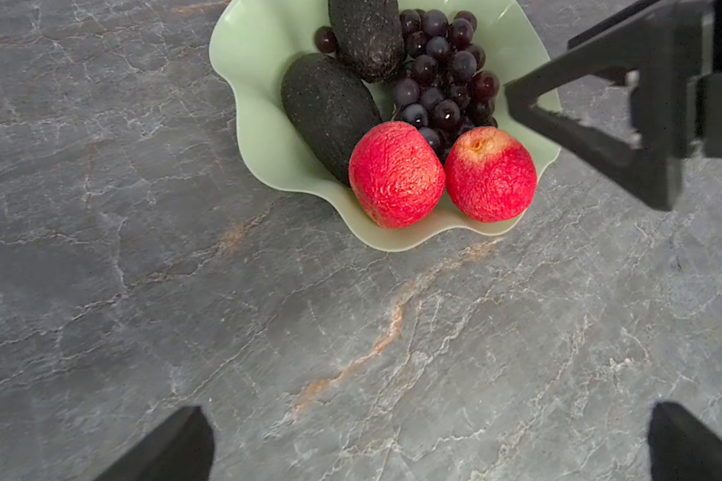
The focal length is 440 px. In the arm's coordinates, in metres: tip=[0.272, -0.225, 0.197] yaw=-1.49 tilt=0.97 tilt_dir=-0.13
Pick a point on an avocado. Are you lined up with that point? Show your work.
Avocado: pixel (327, 102)
Going straight down, the gripper lands at: (317, 430)
Gap right in the image ≈ -0.015 m (measured in the arm's xy plane; from this camera angle, the point appears right of the landing spot)
Gap up in the image ≈ 0.169 m
Image right, in the arm's axes = (cos(yaw), sin(yaw)) = (cos(-1.49), sin(-1.49)) = (0.081, -0.997)
Image up, in the arm's axes = (-sin(yaw), cos(yaw)) = (0.997, 0.081)
Move = gap right · image right + gap up · image up = -0.015 · (0.081, -0.997) + 0.169 · (0.997, 0.081) = (0.167, 0.029) m
New position = tip + move = (0.272, -0.225) + (0.167, 0.029) = (0.439, -0.196) m
Distance to move = √(0.167² + 0.029²) = 0.169 m
Lined up (within 0.02 m)? 0.169 ≥ 0.02, so no
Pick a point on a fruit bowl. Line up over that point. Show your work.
Fruit bowl: pixel (274, 15)
Going straight down, the gripper lands at: (317, 430)
Gap right in the image ≈ -0.055 m
Gap up in the image ≈ 0.227 m
Image right, in the arm's axes = (cos(yaw), sin(yaw)) = (cos(-1.49), sin(-1.49)) = (0.081, -0.997)
Image up, in the arm's axes = (-sin(yaw), cos(yaw)) = (0.997, 0.081)
Move = gap right · image right + gap up · image up = -0.055 · (0.081, -0.997) + 0.227 · (0.997, 0.081) = (0.222, 0.073) m
New position = tip + move = (0.272, -0.225) + (0.222, 0.073) = (0.494, -0.152) m
Distance to move = √(0.222² + 0.073²) = 0.234 m
Already lined up (within 0.02 m)? 0.234 ≥ 0.02, so no
